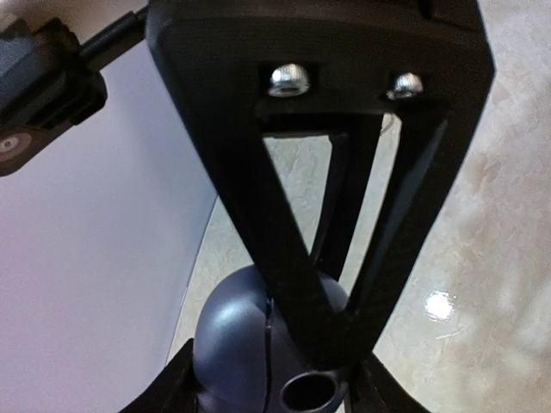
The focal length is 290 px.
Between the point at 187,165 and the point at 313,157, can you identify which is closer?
the point at 313,157

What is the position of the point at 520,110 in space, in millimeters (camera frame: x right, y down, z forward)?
(296, -110, 253)

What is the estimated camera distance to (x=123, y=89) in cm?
47.1

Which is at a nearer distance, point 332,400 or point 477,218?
point 332,400

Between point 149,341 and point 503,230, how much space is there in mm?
655

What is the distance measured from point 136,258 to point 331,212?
528mm

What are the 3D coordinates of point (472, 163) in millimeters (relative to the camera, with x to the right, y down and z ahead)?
(231, -46, 285)

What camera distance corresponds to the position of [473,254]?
0.842 feet

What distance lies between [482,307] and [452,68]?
291 mm

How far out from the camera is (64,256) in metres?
0.427

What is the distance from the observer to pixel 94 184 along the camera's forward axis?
457 mm

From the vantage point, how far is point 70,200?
429 millimetres

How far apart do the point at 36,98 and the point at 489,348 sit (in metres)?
0.358

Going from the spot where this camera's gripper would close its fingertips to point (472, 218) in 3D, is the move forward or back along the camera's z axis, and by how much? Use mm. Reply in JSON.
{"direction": "forward", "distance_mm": 176}

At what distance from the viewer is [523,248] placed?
0.219 meters

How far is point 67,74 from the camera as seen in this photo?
0.181ft

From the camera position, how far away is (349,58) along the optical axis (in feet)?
0.133

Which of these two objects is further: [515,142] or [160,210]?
[160,210]

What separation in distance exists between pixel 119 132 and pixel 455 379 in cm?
61.8

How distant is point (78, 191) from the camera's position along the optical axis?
43.9cm

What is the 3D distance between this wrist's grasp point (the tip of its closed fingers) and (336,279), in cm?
3.4

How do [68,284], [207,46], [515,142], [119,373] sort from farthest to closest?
[119,373] > [68,284] > [515,142] > [207,46]

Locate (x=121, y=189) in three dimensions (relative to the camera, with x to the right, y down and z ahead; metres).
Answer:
(-0.280, -0.023, 0.494)

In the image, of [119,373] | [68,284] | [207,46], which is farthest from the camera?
[119,373]

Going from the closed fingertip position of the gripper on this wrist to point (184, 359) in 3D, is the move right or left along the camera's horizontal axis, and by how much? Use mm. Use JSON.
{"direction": "left", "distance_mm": 27}

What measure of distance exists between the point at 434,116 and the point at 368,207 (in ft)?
1.089

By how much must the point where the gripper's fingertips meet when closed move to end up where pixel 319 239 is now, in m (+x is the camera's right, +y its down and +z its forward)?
(0.015, -0.040, 0.005)
